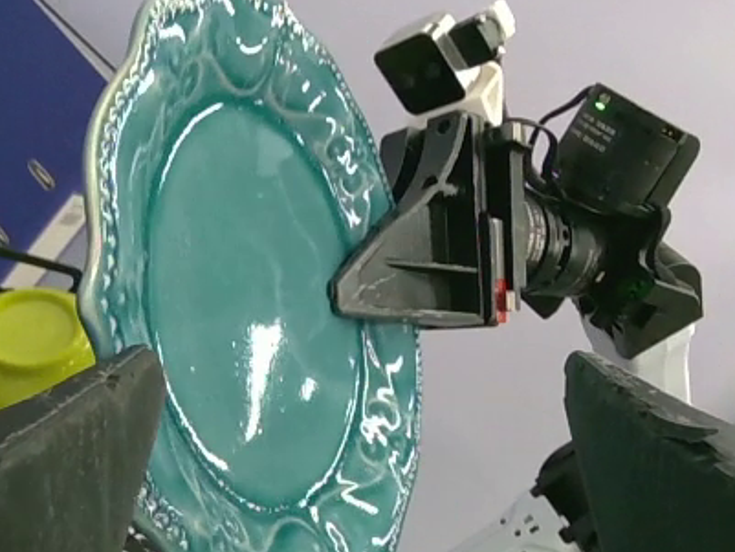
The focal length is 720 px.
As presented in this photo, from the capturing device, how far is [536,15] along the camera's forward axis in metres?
0.800

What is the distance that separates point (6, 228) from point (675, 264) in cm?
64.4

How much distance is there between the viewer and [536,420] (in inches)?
34.58

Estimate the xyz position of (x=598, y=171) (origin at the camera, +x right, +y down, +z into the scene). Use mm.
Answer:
(121, -55, 375)

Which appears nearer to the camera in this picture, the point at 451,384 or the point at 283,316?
the point at 283,316

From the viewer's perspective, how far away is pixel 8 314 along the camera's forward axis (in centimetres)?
37.4

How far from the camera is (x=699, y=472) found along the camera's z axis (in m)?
0.089

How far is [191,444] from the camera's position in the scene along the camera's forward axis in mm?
198

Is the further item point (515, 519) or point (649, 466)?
point (515, 519)

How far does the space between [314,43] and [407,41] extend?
0.108 m

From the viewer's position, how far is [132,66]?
6.56 inches

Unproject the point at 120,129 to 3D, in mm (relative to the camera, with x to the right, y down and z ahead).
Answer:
(-56, -33, 161)

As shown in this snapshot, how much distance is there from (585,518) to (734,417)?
378 mm

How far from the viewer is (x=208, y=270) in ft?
0.718

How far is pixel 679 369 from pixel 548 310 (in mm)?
122

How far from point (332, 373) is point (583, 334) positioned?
638 mm

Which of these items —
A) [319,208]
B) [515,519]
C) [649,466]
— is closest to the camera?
[649,466]

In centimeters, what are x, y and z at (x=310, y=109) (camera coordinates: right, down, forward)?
(-2.1, -6.3, 26.8)

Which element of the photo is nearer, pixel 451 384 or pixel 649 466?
pixel 649 466

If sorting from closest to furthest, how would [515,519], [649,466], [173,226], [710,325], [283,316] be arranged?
[649,466]
[173,226]
[283,316]
[515,519]
[710,325]

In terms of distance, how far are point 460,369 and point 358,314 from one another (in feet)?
2.007

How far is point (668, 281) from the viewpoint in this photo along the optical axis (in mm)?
410

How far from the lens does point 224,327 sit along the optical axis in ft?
0.732
